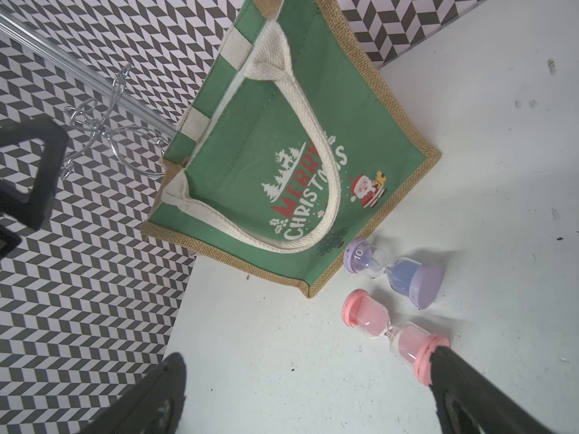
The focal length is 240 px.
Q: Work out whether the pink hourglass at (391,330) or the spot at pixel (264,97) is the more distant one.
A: The pink hourglass at (391,330).
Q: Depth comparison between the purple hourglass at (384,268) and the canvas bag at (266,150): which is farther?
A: The purple hourglass.
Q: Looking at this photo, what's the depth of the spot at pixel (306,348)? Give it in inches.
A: 13.0 inches.
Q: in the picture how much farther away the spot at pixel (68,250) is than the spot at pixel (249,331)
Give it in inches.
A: 6.6 inches.
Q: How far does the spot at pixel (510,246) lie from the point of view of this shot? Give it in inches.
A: 8.7 inches.
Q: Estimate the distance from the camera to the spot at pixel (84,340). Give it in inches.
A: 23.7 inches.
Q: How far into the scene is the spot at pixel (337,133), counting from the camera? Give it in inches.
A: 9.9 inches.
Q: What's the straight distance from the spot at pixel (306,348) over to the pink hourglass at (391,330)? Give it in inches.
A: 5.0 inches.
